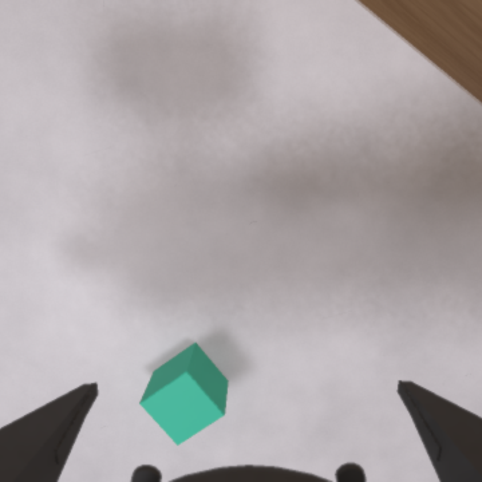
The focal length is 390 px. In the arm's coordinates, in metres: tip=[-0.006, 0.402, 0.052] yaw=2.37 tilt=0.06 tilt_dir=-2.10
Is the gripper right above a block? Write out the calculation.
Block: at (186, 394)
Where the gripper would land: (250, 275)
Gap right in the picture ≈ -0.033 m
Gap up in the picture ≈ -0.055 m
Picture right, in the arm's axes = (cos(yaw), sin(yaw)) = (cos(2.37), sin(2.37)) = (-0.717, 0.697)
Picture up, in the arm's axes = (-sin(yaw), cos(yaw)) = (-0.697, -0.717)
Move = gap right × picture right + gap up × picture up = -0.033 × (-0.717, 0.697) + (-0.055) × (-0.697, -0.717) = (0.062, 0.016) m
Target = tip + move = (-0.006, 0.402) + (0.062, 0.016) = (0.056, 0.418) m
Length of the move = √(0.062² + 0.016²) = 0.064 m
Lined up (within 0.02 m)? 0.064 ≥ 0.02, so no
